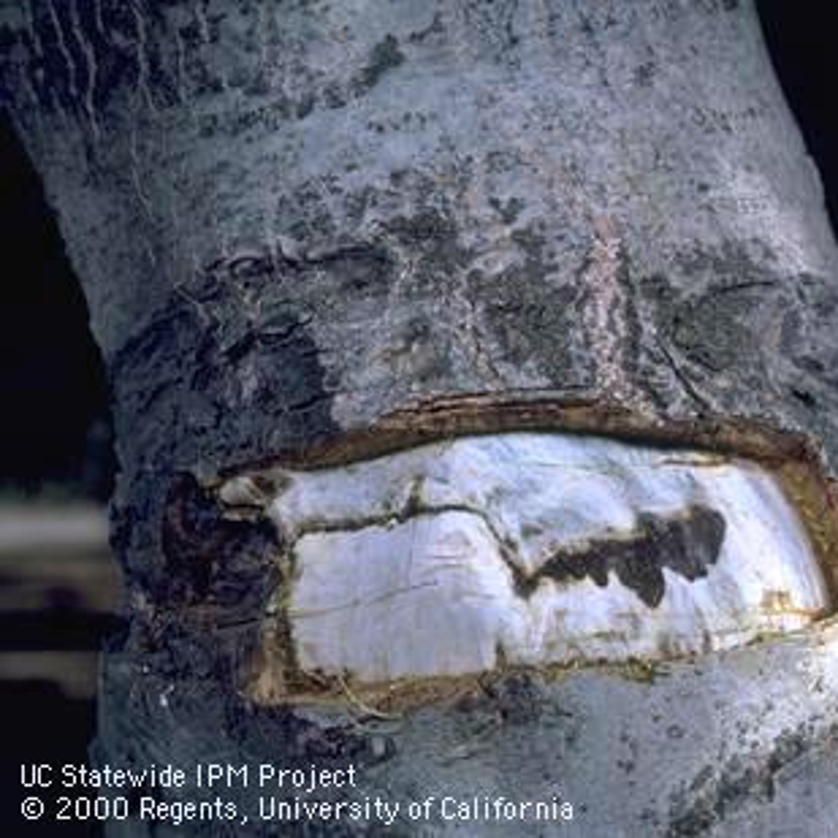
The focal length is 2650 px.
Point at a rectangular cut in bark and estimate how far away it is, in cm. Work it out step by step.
Location: (538, 557)
Endpoints: (223, 497), (814, 551)
Apparent size = √((814 − 223)² + (551 − 497)²) = 593 px
True size ≈ 16.0 cm
Depth = focal length × true size / apparent size = 2650 × 16.0 / 593 = 71.5 cm
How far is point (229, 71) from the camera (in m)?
0.79
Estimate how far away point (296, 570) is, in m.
0.72
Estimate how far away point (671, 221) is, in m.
0.77
